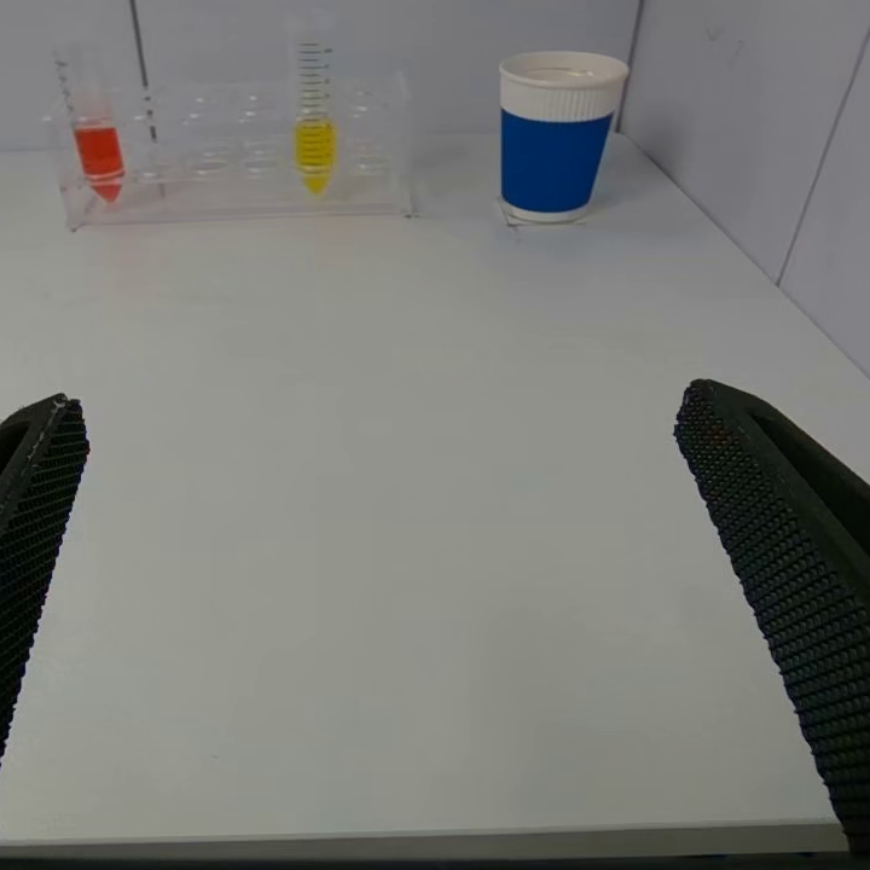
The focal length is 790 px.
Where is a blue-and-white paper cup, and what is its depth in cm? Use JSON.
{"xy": [560, 86], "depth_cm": 45.4}
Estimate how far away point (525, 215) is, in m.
0.516
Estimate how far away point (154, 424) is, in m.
0.359
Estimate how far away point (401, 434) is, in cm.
34.6
